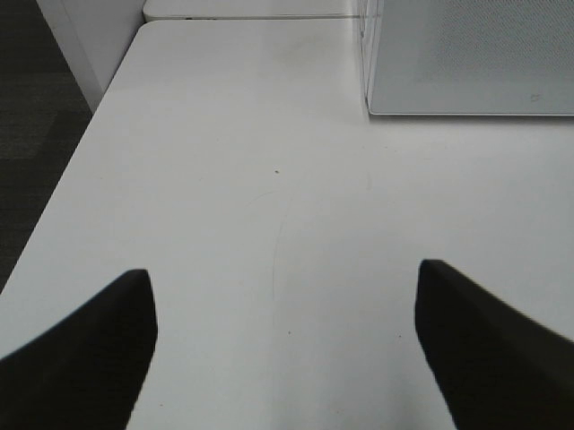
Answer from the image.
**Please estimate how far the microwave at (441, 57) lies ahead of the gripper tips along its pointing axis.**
14.7 in

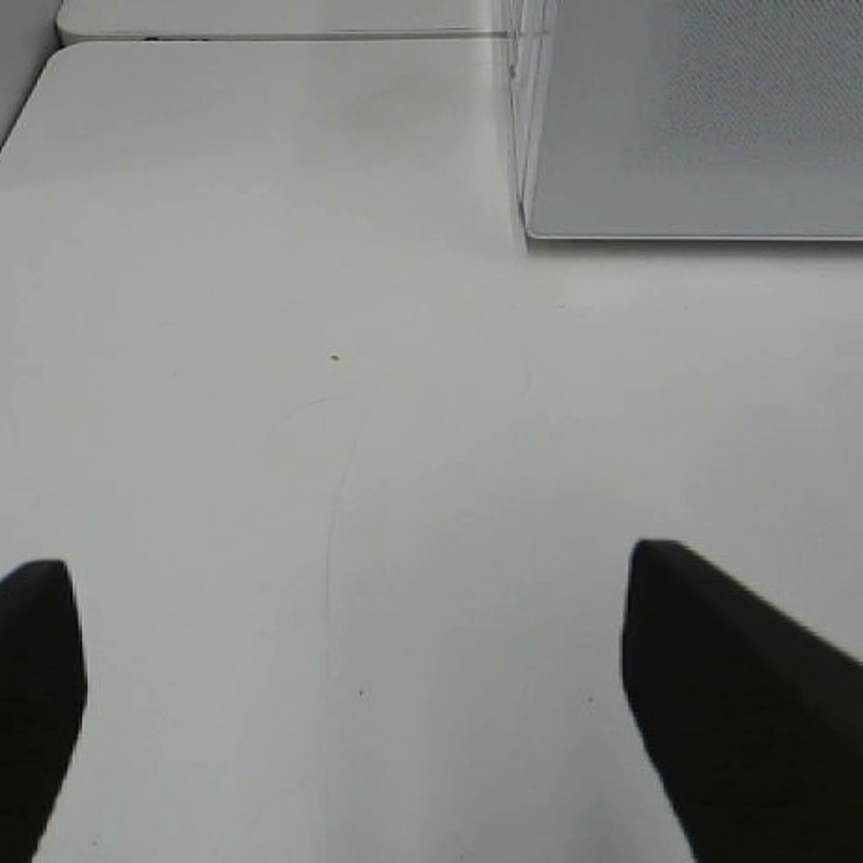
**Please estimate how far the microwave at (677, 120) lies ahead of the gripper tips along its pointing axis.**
14.7 in

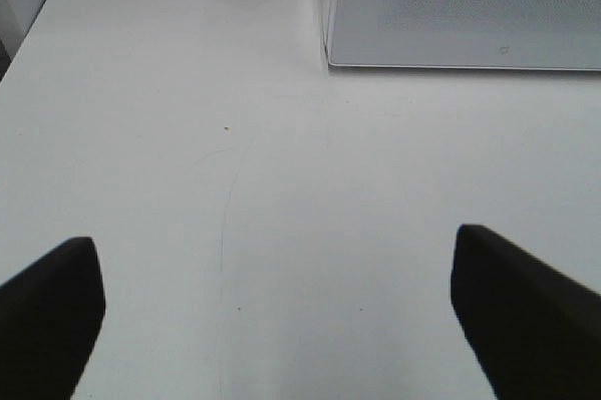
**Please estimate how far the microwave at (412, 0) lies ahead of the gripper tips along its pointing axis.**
15.0 in

